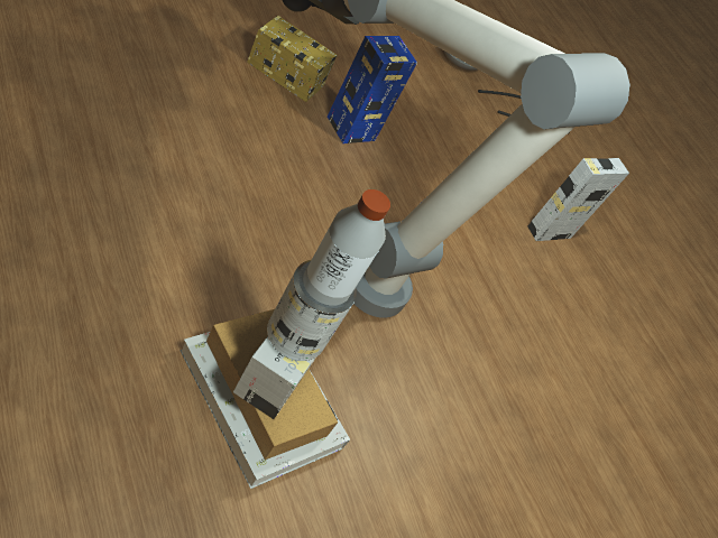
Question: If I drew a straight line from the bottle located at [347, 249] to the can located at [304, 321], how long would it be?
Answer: 12.3 cm

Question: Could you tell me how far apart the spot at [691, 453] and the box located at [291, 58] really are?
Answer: 95.9 cm

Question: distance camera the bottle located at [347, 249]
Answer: 81.9 cm

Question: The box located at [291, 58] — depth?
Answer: 146.8 cm

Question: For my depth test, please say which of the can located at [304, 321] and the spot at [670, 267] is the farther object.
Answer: the spot at [670, 267]

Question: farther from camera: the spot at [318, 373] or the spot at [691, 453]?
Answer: the spot at [691, 453]

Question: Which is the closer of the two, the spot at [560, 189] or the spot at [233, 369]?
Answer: the spot at [233, 369]

